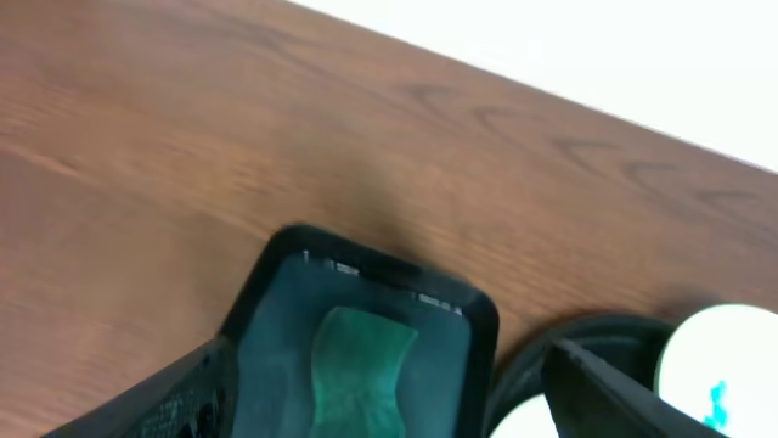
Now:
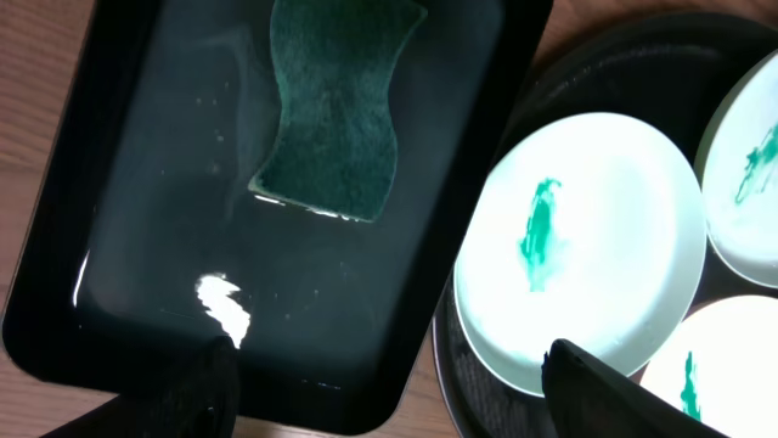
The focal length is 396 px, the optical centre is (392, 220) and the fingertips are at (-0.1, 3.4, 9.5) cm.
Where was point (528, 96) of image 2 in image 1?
[499, 385]
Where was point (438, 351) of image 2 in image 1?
out of view
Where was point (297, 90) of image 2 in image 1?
[329, 394]
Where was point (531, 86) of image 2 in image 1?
[500, 377]
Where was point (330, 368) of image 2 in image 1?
out of view
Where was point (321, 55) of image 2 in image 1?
[346, 367]
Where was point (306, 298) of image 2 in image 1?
out of view
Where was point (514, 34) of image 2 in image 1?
[480, 341]
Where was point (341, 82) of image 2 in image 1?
[361, 385]
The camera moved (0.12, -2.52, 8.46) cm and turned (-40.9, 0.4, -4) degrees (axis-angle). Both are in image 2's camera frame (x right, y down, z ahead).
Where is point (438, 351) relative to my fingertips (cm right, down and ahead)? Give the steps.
Same point in image 1: out of view, so can't triangulate
Estimated depth ≈ 24.2 cm
Right of the camera = (x - centre x) × depth / focal length = (438 - 392) × 24.2 / 396 = 2.8 cm
Down from the camera = (y - centre y) × depth / focal length = (351 - 220) × 24.2 / 396 = 8.0 cm
Offset = (right, down, depth) - fingertips = (2.8, 8.0, 24.2) - (-0.1, 3.4, 9.5) = (2.9, 4.6, 14.7) cm
Between the fingers? no
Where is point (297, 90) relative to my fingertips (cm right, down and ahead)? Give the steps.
Same point in image 1: (329, 394)
Lens distortion: small
With the camera's turn undone = (329, 394) rotated by (40.9, -0.4, 4) degrees = (327, 93)
Disparity in x = 327 - 297 = 30 px
Pixels from centre = 327 - 392 = -65 px
Depth = (focal length × move right - pixels from centre × move ahead) / disparity = (396 × 0.12 - (-65) × 8.46) / 30 = (47.52 - (-549.9)) / 30 = 597.42 / 30 = 19.9 cm
Right of the camera = (x - centre x) × depth / focal length = (297 - 392) × 19.9 / 396 = -4.8 cm
Down from the camera = (y - centre y) × depth / focal length = (90 - 220) × 19.9 / 396 = -6.5 cm
Offset = (right, down, depth) - fingertips = (-4.8, -6.5, 19.9) - (-0.1, 3.4, 9.5) = (-4.7, -9.9, 10.4) cm
Between the fingers? no
